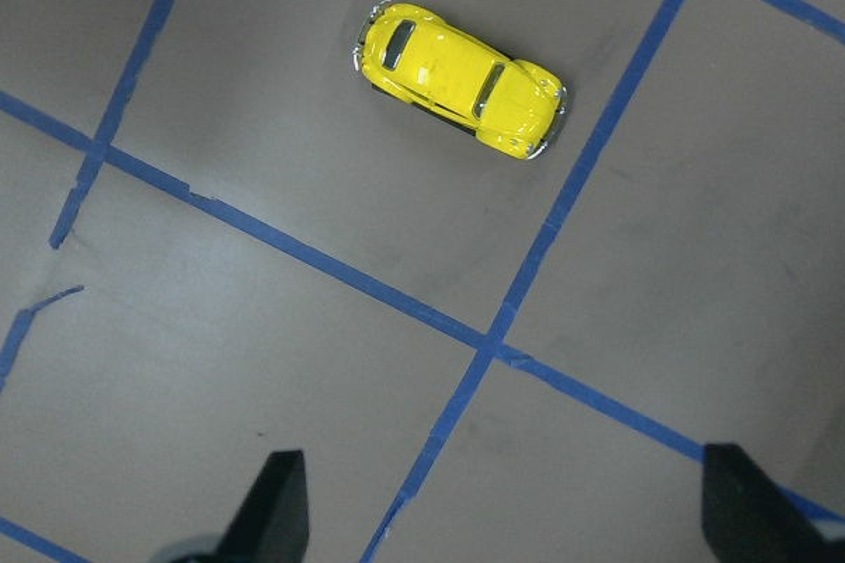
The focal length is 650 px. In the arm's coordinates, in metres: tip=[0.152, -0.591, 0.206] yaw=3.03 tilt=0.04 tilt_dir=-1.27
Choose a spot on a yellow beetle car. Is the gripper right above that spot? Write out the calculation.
Yellow beetle car: pixel (413, 56)
Spot straight below the gripper: (481, 300)
Gap right in the picture ≈ -0.032 m
Gap up in the picture ≈ 0.130 m
Picture right, in the arm's axes = (cos(yaw), sin(yaw)) = (cos(3.03), sin(3.03)) = (-0.994, 0.111)
Picture up, in the arm's axes = (-sin(yaw), cos(yaw)) = (-0.111, -0.994)
Move = gap right × picture right + gap up × picture up = -0.032 × (-0.994, 0.111) + 0.130 × (-0.111, -0.994) = (0.017, -0.133) m
Target = tip + move = (0.152, -0.591) + (0.017, -0.133) = (0.169, -0.724) m
Distance to move = √(0.017² + (-0.133)²) = 0.134 m
Lined up (within 0.02 m)? 0.134 ≥ 0.02, so no
